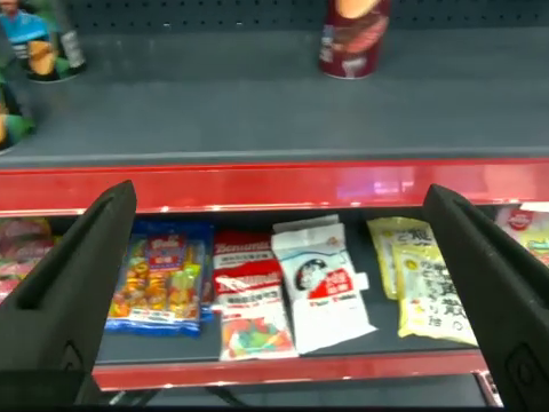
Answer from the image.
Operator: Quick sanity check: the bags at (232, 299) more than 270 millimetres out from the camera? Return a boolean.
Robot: true
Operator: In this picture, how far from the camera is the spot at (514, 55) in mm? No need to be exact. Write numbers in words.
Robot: four hundred seventy-five millimetres
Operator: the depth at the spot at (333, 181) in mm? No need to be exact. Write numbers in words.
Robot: three hundred eleven millimetres
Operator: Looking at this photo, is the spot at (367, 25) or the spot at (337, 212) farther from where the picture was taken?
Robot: the spot at (337, 212)
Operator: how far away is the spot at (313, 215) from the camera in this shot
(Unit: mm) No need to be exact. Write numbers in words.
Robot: seven hundred seventy millimetres
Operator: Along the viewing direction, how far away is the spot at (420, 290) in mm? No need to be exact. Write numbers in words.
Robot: six hundred sixty-six millimetres
